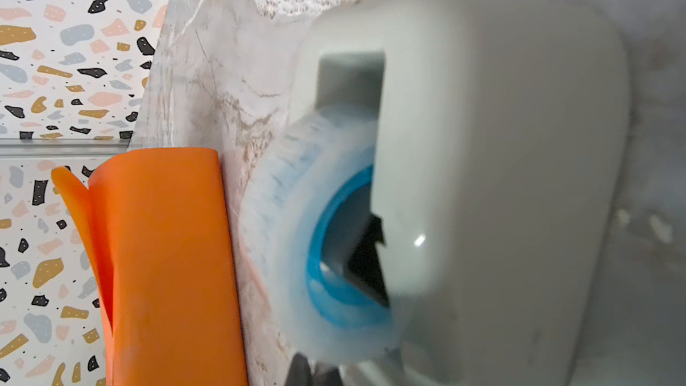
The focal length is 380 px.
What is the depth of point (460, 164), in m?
0.06
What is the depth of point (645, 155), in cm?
7.5
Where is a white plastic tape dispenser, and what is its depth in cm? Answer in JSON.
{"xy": [426, 206], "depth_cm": 6.0}
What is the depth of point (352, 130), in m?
0.07
